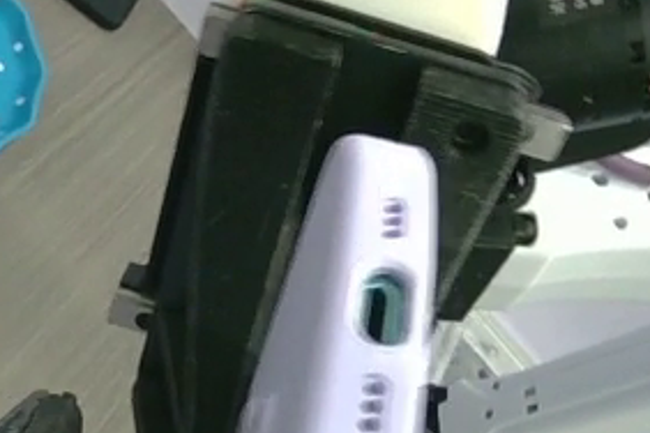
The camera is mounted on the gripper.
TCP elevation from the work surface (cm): 39
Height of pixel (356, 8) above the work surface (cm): 41
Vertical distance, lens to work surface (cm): 50
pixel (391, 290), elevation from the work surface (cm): 44
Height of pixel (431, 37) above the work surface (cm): 42
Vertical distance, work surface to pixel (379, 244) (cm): 44
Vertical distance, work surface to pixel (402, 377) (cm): 44
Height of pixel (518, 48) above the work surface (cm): 40
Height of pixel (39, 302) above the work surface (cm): 0
